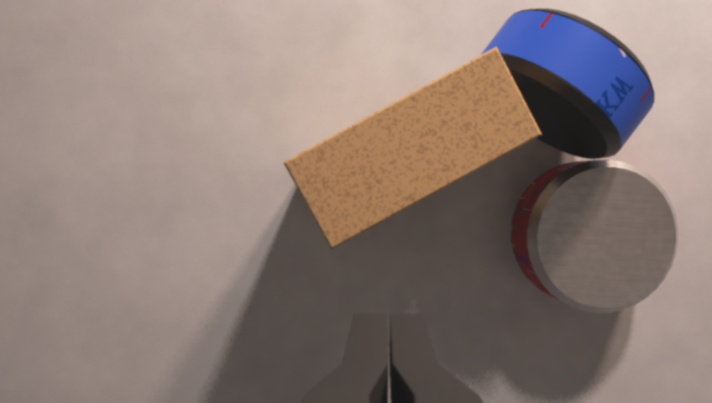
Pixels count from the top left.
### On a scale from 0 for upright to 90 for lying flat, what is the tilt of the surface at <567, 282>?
Approx. 90 degrees.

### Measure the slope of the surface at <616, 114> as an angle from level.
Approx. 28 degrees.

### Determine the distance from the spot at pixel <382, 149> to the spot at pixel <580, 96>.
Approx. 4.1 inches.

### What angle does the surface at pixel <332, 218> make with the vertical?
Approx. 90 degrees.

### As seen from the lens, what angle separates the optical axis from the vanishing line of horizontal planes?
Approx. 87 degrees.

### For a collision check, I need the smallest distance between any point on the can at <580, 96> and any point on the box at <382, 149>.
Approx. 0.8 inches.

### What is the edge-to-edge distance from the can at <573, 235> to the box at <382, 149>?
Approx. 1.8 inches.

